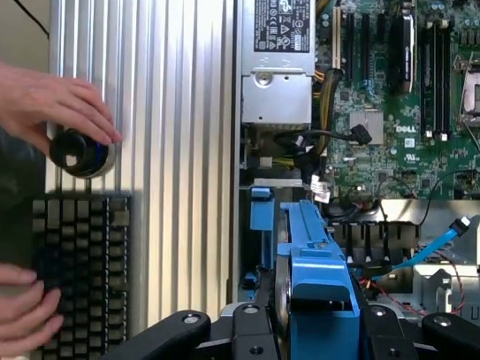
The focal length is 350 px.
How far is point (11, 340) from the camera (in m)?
0.385
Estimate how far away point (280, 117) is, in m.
0.315
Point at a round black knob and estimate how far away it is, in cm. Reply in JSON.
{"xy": [80, 154], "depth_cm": 42.6}
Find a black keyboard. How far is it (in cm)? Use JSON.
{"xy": [79, 264], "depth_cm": 44.3}
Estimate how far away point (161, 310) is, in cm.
47.6
